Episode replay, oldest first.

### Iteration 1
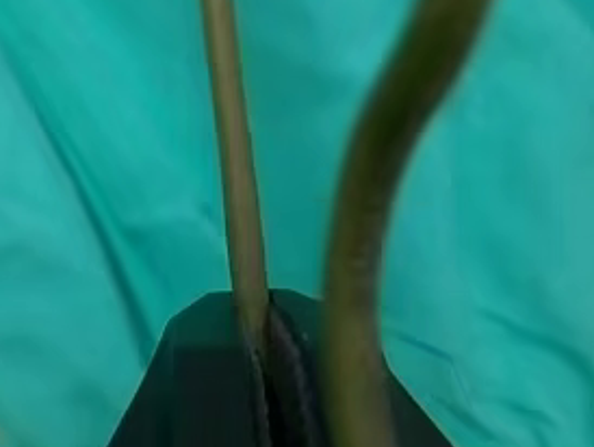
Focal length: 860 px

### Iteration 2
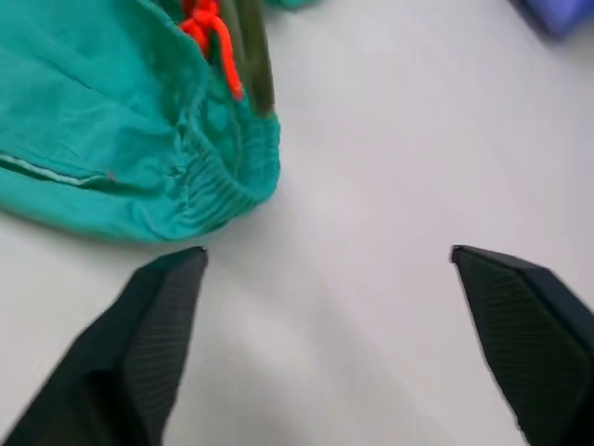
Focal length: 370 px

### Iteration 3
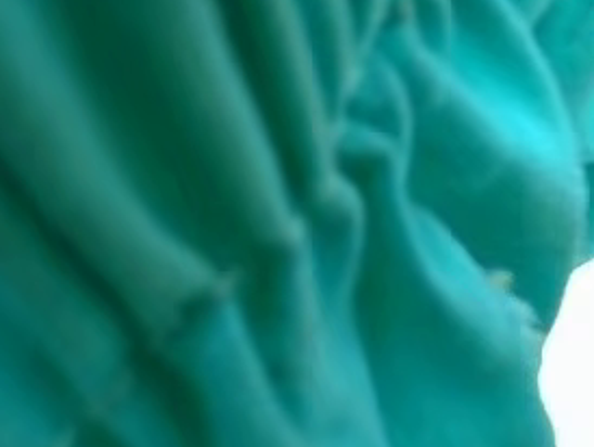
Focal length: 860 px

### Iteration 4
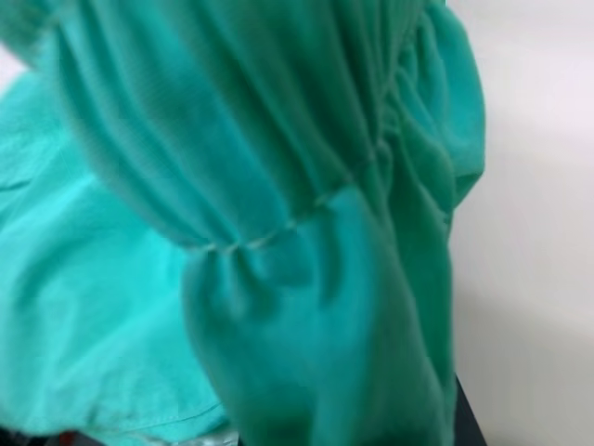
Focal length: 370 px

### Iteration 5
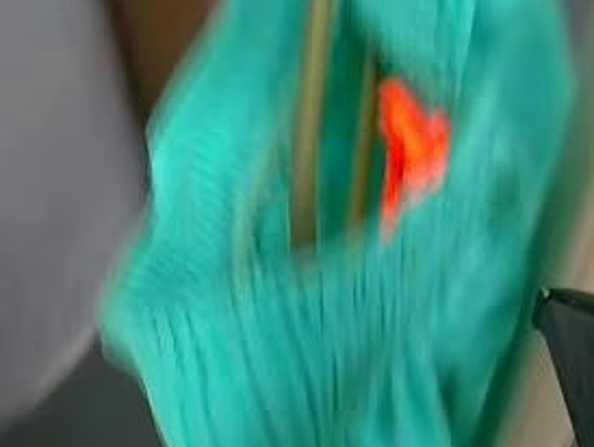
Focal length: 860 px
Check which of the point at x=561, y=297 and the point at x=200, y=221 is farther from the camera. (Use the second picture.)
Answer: The point at x=200, y=221
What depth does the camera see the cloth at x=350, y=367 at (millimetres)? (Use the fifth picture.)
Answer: 119 mm
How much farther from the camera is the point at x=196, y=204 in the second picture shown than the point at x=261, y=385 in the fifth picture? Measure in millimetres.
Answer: 38 mm
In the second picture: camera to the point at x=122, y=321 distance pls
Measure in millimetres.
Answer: 63 mm
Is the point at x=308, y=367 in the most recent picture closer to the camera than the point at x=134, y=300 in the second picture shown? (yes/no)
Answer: No
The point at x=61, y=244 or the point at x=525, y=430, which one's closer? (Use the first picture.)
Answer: The point at x=525, y=430
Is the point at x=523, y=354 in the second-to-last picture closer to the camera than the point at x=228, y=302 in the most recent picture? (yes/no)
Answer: No
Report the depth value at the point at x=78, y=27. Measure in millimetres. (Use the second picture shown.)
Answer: 172 mm
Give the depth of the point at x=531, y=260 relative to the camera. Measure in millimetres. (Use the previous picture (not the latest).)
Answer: 172 mm
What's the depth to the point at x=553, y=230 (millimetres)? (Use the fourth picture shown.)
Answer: 176 mm
